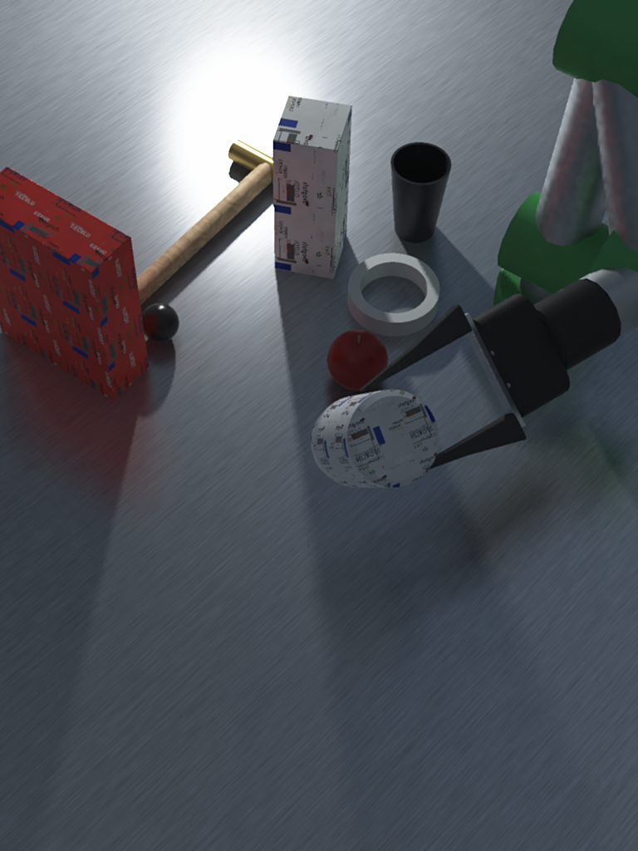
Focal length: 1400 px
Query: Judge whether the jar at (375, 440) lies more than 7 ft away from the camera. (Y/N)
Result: N
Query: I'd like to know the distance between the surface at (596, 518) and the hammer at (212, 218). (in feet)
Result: 1.8
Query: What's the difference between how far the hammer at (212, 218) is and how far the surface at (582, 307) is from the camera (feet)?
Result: 1.0
